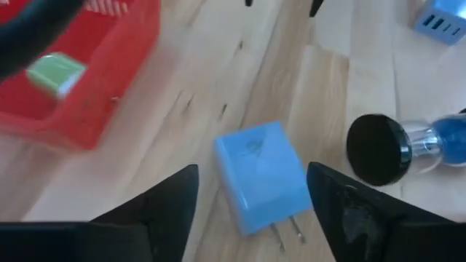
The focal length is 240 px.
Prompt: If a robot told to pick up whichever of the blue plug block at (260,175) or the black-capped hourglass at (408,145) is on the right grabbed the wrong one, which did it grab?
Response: the blue plug block

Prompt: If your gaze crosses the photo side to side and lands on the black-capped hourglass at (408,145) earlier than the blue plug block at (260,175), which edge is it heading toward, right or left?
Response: left

